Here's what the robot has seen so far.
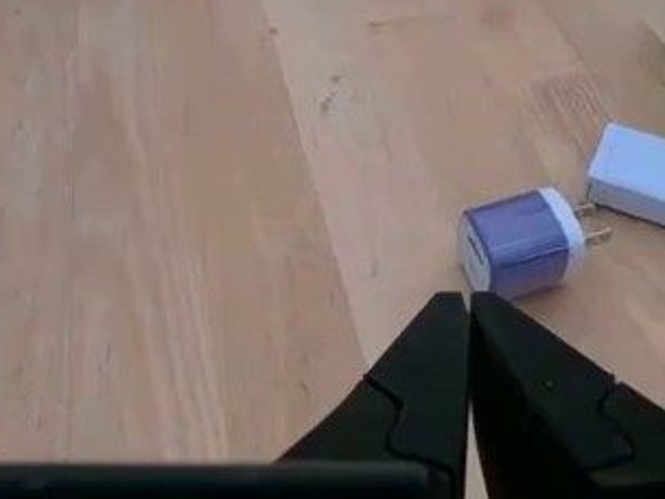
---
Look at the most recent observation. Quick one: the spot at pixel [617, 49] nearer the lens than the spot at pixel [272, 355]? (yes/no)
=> No
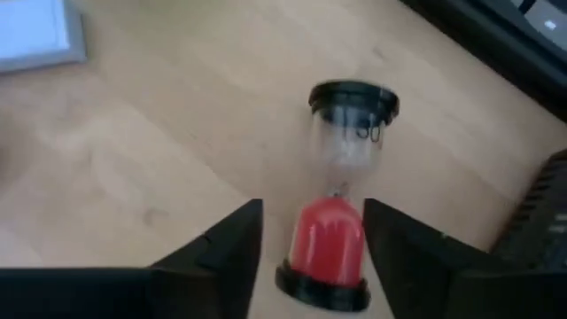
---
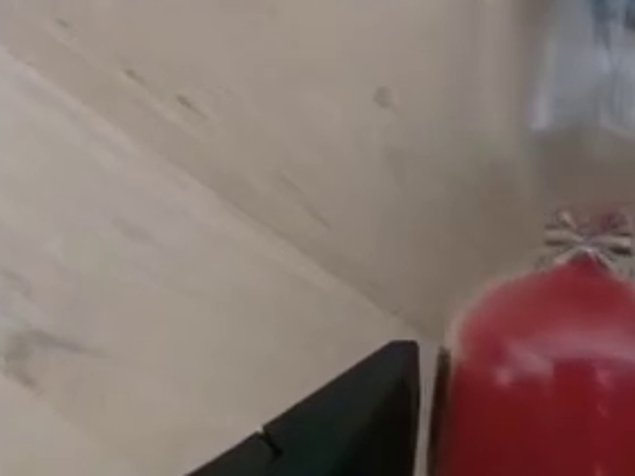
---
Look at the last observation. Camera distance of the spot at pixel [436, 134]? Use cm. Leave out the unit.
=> 12.0
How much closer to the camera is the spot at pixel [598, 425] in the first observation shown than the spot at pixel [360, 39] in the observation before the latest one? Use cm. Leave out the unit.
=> 11.8
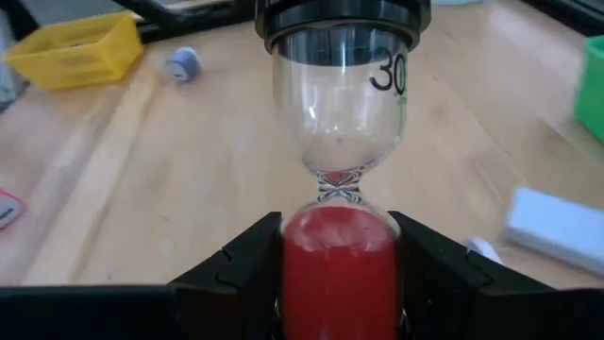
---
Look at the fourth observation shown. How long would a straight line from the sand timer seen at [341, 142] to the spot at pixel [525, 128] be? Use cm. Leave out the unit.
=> 23.6
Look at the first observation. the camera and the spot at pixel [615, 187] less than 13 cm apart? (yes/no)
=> No
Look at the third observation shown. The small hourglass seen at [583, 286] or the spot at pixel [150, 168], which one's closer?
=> small hourglass seen at [583, 286]
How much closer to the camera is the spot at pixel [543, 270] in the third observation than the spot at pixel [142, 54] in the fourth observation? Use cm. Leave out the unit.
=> 39.9
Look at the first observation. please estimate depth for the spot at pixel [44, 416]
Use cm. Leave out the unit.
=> 23.5
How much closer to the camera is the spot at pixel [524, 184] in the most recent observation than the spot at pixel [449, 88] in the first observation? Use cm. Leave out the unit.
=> 10.9
